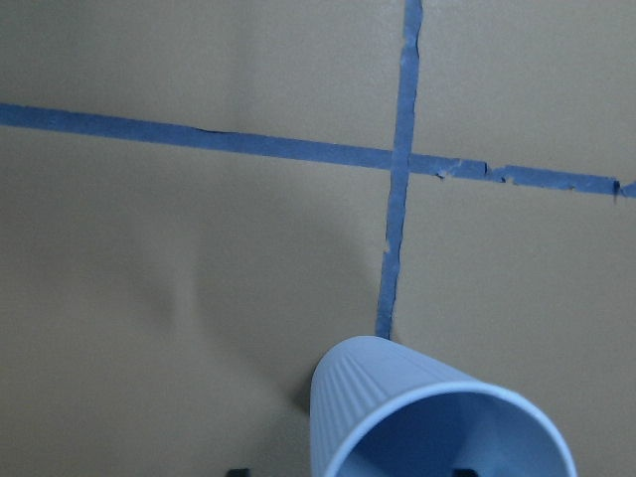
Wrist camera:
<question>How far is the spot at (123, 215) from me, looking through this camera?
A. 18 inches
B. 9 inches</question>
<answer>B</answer>
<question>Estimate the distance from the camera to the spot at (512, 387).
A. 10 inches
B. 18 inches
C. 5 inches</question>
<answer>A</answer>
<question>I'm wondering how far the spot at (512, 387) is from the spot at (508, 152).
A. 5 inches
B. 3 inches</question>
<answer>A</answer>
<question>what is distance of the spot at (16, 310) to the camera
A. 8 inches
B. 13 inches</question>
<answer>A</answer>
